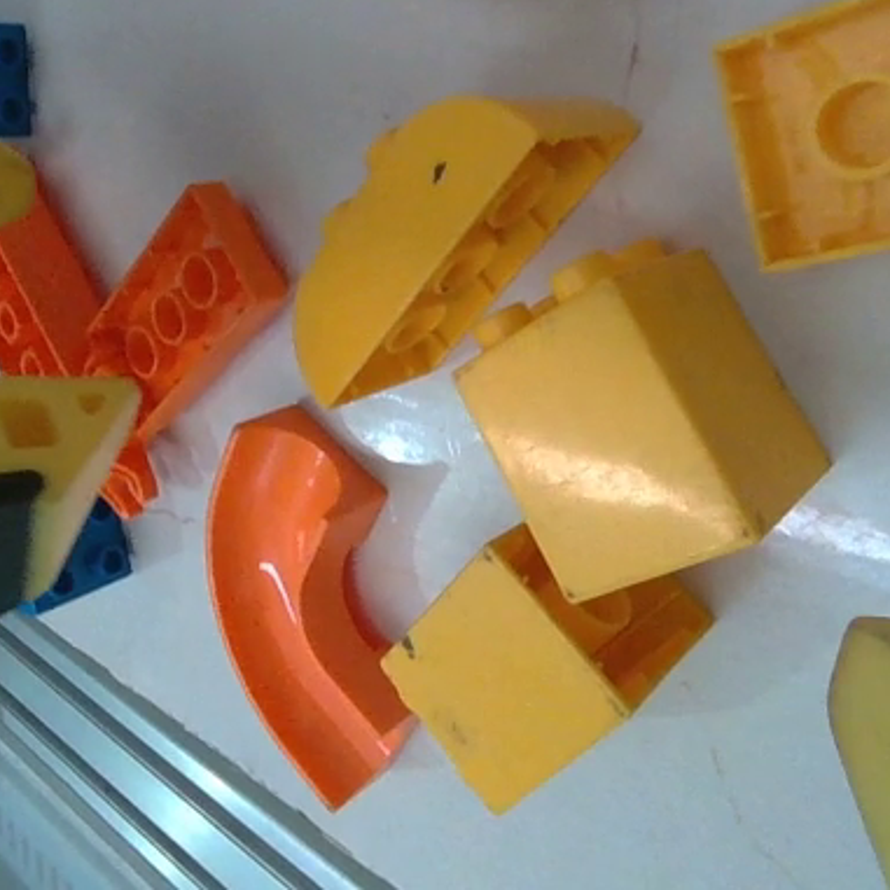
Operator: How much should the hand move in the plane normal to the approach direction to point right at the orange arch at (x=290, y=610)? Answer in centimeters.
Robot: 1.9 to the left / 7.4 down
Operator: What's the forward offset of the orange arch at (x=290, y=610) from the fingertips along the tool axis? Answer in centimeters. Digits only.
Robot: 8.4
